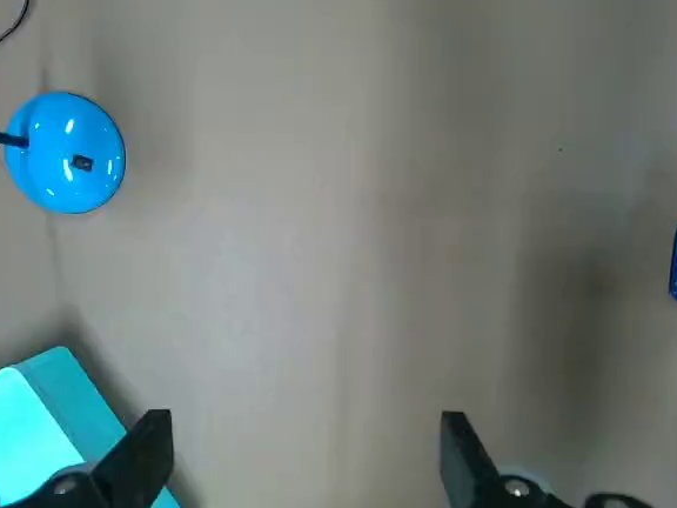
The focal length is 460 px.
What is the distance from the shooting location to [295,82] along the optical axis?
54.4cm

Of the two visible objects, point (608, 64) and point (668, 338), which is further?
point (668, 338)

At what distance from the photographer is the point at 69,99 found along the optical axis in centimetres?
52.9

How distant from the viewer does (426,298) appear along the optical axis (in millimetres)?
583

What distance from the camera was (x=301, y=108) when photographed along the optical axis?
0.548 meters

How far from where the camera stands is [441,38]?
0.539 meters

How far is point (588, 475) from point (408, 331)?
0.332 meters

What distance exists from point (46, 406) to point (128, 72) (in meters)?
0.398

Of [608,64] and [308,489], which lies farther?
[308,489]

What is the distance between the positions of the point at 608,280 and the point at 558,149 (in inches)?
7.07

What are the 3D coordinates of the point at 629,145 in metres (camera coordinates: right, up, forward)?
(0.354, 0.132, 0.559)

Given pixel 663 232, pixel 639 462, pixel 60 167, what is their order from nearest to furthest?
pixel 60 167, pixel 663 232, pixel 639 462

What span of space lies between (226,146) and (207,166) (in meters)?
0.033

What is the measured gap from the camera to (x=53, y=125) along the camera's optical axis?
1.712 feet

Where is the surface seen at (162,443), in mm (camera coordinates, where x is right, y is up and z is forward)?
(-52, -56, 132)

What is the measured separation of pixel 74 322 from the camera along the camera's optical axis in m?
0.583

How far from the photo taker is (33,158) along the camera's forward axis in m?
0.525

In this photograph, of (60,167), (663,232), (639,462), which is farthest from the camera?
(639,462)

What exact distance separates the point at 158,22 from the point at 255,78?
0.128m

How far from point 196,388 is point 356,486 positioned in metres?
0.258

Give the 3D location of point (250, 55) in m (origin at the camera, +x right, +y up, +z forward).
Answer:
(-0.103, 0.232, 0.539)

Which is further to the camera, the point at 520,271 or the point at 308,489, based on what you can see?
the point at 308,489

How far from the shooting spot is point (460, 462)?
0.114m
